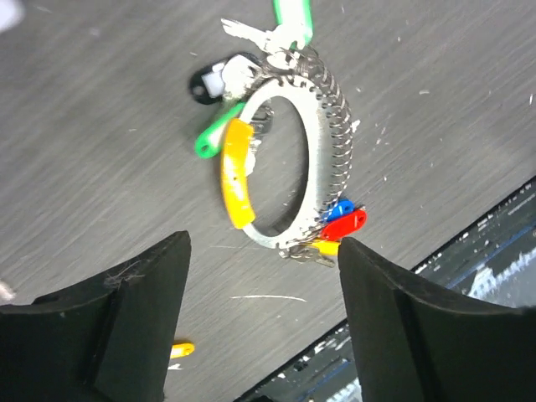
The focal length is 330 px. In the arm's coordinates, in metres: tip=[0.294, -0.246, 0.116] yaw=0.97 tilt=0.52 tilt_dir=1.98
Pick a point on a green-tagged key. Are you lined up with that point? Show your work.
Green-tagged key: at (213, 138)
Going straight down, the gripper lands at: (227, 174)
Error right in the picture ≈ -0.008 m
Error up in the picture ≈ 0.025 m
Picture right, in the arm's axes = (cos(yaw), sin(yaw)) = (cos(0.97), sin(0.97)) = (0.565, 0.825)
Picture up, in the arm's axes = (-sin(yaw), cos(yaw)) = (-0.825, 0.565)
Move = error right * picture right + error up * picture up = -0.008 * (0.565, 0.825) + 0.025 * (-0.825, 0.565) = (-0.025, 0.008) m
New position = tip + move = (0.294, -0.246) + (-0.025, 0.008) = (0.269, -0.238) m
Distance to move = sqrt((-0.025)^2 + 0.008^2) = 0.026 m
Lined up (within 0.02 m)? 0.026 >= 0.02, so no
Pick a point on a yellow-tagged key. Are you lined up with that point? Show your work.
Yellow-tagged key: at (237, 172)
Going straight down, the gripper lands at: (227, 174)
Error right in the picture ≈ 0.007 m
Error up in the picture ≈ 0.001 m
Picture right, in the arm's axes = (cos(yaw), sin(yaw)) = (cos(0.97), sin(0.97)) = (0.565, 0.825)
Picture up, in the arm's axes = (-sin(yaw), cos(yaw)) = (-0.825, 0.565)
Move = error right * picture right + error up * picture up = 0.007 * (0.565, 0.825) + 0.001 * (-0.825, 0.565) = (0.003, 0.006) m
New position = tip + move = (0.294, -0.246) + (0.003, 0.006) = (0.297, -0.240) m
Distance to move = sqrt(0.003^2 + 0.006^2) = 0.007 m
Lined up (within 0.02 m)? 0.007 < 0.02, so yes
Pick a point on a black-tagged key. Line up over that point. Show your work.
Black-tagged key: at (203, 83)
Going straight down, the gripper lands at: (227, 174)
Error right in the picture ≈ -0.010 m
Error up in the picture ≈ 0.060 m
Picture right, in the arm's axes = (cos(yaw), sin(yaw)) = (cos(0.97), sin(0.97)) = (0.565, 0.825)
Picture up, in the arm's axes = (-sin(yaw), cos(yaw)) = (-0.825, 0.565)
Move = error right * picture right + error up * picture up = -0.010 * (0.565, 0.825) + 0.060 * (-0.825, 0.565) = (-0.055, 0.026) m
New position = tip + move = (0.294, -0.246) + (-0.055, 0.026) = (0.239, -0.220) m
Distance to move = sqrt((-0.055)^2 + 0.026^2) = 0.061 m
Lined up before the move (within 0.02 m)? 0.061 >= 0.02, so no
